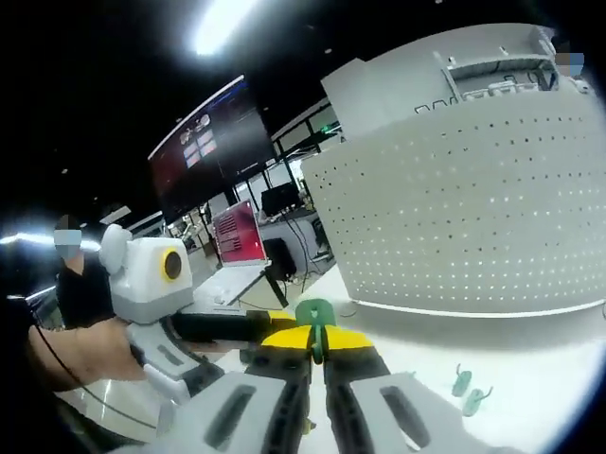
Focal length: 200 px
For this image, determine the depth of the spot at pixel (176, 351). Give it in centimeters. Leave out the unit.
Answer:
9.2
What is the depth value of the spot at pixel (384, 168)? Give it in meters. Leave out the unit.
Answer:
0.299
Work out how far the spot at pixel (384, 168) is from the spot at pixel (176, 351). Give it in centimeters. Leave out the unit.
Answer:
34.4
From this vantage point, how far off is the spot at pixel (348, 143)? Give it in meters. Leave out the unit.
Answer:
0.320
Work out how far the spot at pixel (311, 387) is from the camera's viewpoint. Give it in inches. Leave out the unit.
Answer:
11.5
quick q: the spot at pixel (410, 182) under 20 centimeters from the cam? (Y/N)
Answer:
N
